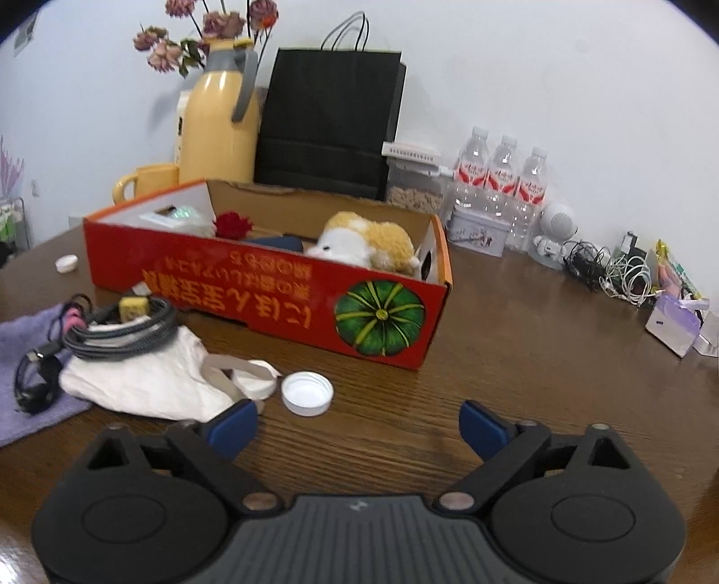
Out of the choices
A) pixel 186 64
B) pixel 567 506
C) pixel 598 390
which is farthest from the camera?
pixel 186 64

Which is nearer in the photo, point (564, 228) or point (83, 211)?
point (564, 228)

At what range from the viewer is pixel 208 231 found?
1.011 ft

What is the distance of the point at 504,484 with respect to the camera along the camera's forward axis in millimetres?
61

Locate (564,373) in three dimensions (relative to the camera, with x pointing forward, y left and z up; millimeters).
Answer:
(271, -192, -46)

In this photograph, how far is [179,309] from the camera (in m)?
0.249

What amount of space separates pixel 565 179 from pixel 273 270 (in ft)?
2.148

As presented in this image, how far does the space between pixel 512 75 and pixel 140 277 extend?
2.354 feet

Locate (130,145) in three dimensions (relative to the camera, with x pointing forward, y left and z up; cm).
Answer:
(72.3, 69.6, 54.2)

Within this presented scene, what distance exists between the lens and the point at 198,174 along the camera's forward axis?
46.6cm

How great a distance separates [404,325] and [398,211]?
0.745 feet

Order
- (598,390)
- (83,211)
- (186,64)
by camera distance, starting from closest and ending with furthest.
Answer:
(598,390), (186,64), (83,211)

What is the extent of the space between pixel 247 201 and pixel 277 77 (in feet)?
1.034

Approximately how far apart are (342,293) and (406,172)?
403 mm

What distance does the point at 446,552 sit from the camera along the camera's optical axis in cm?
4.2

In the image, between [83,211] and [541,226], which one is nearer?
[541,226]

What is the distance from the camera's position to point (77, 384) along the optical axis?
0.138 meters

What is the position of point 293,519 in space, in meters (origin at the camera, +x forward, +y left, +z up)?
(0.050, 0.012, -0.034)

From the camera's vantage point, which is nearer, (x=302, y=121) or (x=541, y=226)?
(x=302, y=121)

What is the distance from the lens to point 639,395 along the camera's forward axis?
0.836ft

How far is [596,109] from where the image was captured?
45.8 cm

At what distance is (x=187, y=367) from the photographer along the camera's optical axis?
175 millimetres

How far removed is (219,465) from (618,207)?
824mm
